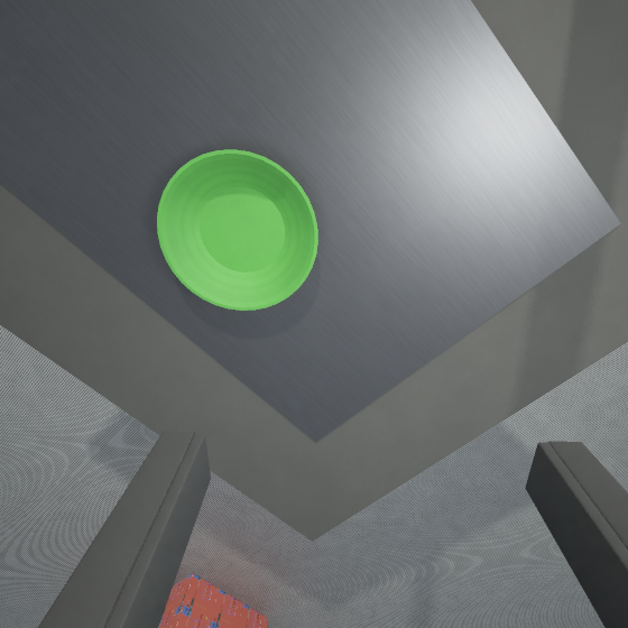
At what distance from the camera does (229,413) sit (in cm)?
47.3

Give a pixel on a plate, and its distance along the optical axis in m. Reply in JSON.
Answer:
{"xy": [237, 230], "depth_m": 0.373}

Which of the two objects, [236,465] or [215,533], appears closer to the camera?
[236,465]

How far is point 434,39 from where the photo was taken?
1.004 ft

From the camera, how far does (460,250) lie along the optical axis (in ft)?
1.229

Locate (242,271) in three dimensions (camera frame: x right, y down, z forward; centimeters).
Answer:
(-7.0, -4.1, 39.0)

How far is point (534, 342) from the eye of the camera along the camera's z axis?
0.414 m

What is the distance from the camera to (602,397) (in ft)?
4.568

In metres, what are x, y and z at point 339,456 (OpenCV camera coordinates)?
(0.032, 0.179, 0.494)

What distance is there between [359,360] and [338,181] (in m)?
0.188

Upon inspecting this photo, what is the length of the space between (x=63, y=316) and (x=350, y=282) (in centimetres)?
31.2

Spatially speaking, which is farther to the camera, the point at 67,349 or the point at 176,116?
the point at 67,349

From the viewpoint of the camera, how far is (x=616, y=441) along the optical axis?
1.470 meters

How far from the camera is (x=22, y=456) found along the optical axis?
5.430ft

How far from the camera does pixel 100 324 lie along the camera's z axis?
0.430m

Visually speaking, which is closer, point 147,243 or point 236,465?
point 147,243

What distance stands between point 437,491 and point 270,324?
1.508 meters

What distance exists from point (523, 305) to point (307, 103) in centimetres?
28.0
